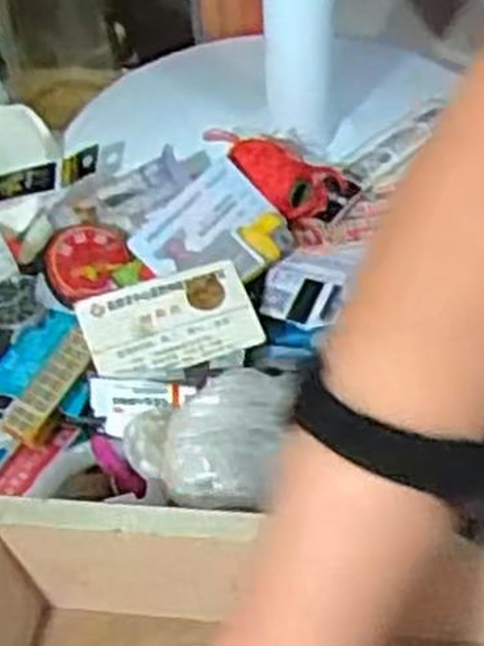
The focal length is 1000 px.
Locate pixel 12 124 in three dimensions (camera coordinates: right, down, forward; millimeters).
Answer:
(-150, -128, 708)

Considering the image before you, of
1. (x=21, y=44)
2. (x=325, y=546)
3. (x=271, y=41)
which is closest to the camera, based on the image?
(x=325, y=546)

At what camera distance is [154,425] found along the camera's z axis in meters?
0.494

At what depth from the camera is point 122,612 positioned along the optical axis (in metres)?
0.491

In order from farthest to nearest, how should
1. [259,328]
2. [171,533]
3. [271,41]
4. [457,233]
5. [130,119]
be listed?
[271,41] → [130,119] → [259,328] → [171,533] → [457,233]

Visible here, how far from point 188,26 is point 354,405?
606mm

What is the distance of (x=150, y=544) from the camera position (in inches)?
17.31

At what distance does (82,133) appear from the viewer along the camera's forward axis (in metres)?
0.699

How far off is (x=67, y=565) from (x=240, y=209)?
8.93 inches

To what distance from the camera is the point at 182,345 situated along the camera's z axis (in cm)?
53.7

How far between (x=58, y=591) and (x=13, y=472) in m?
0.085

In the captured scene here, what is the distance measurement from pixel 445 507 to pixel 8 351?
339 millimetres

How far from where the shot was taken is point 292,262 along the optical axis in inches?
23.21

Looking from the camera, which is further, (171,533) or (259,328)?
(259,328)

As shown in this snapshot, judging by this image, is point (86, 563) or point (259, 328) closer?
point (86, 563)

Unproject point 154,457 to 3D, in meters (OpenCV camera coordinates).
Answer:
(-0.042, 0.064, 0.482)

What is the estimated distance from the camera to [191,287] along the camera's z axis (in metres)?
0.554

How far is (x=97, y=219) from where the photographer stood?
0.590 metres

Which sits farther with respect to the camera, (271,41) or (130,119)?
(271,41)

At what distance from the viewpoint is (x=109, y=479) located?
1.780 ft

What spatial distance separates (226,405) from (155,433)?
0.127 feet

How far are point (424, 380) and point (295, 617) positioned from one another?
0.092 meters

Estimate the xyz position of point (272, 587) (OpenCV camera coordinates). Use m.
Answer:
(0.010, 0.088, 0.329)
